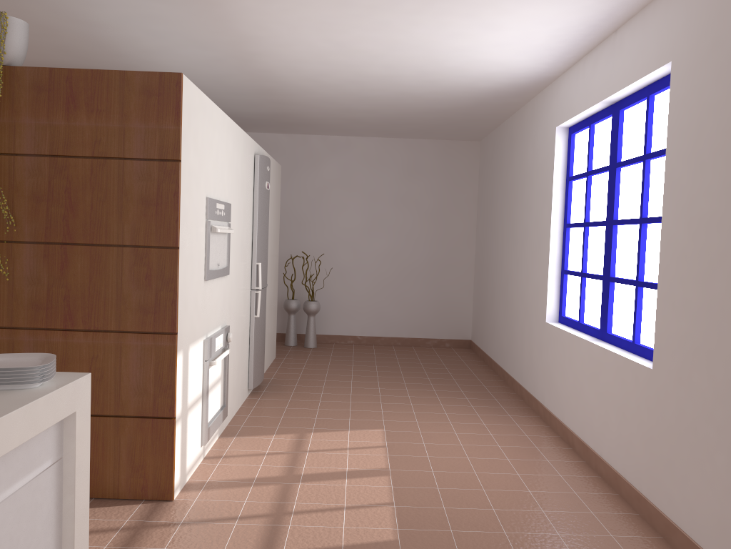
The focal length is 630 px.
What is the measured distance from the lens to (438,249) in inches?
302

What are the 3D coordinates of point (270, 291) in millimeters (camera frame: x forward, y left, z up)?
(6067, 913, -161)

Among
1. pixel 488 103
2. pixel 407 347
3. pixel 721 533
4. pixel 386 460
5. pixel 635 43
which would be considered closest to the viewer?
pixel 721 533

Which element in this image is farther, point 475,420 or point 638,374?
point 475,420

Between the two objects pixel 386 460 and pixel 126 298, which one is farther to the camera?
pixel 386 460

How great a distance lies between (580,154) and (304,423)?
277cm

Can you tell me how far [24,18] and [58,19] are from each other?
0.20m

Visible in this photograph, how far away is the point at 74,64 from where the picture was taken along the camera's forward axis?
474 cm

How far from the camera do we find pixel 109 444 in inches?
117

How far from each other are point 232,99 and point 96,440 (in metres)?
3.64

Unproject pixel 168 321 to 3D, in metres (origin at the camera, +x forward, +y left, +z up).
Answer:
(2.95, 0.92, -0.22)

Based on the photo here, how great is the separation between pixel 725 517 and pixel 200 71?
4.32m

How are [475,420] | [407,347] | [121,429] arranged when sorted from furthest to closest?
[407,347]
[475,420]
[121,429]

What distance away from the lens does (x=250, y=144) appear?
471 centimetres

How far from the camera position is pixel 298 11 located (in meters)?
3.46

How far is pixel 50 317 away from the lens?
116 inches

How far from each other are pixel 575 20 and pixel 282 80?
2380mm

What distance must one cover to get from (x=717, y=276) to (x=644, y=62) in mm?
1295

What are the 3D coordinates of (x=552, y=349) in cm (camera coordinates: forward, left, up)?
(451, -134, -53)

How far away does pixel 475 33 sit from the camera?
12.2 feet

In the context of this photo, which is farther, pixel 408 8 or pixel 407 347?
pixel 407 347

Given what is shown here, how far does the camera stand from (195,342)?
3.31 m

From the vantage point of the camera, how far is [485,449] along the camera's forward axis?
12.9ft
